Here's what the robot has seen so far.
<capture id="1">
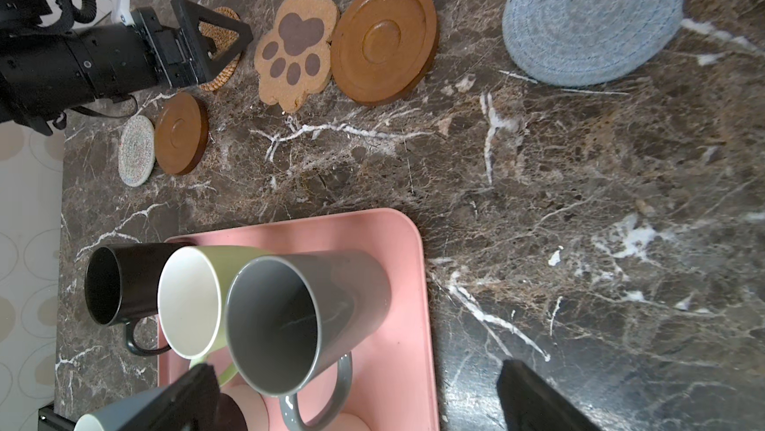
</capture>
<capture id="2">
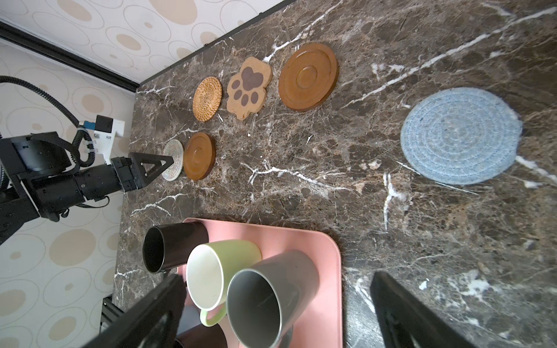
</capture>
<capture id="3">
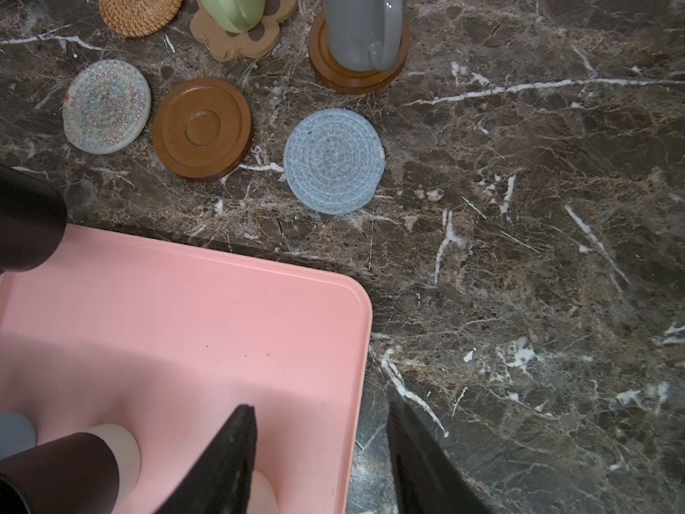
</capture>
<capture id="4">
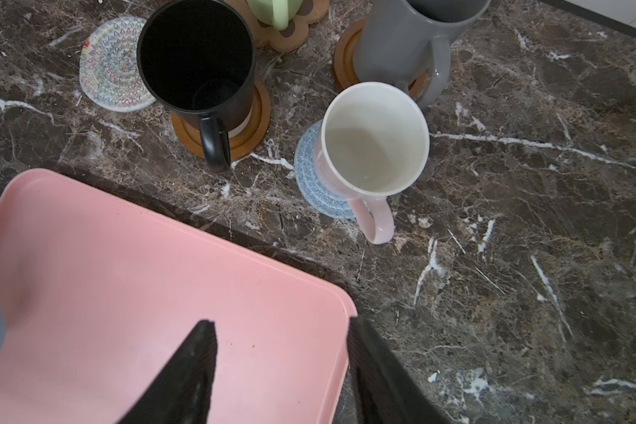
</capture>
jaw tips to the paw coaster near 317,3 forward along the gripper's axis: 13 inches
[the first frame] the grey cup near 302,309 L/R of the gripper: Left
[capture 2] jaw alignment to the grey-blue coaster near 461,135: 8 inches right; 1 inch up
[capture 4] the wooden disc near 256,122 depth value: 12 inches
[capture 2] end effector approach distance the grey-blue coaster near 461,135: 6 inches
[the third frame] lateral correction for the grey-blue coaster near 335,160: Right
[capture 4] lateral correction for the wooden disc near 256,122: Left
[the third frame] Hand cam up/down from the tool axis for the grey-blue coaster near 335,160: Up
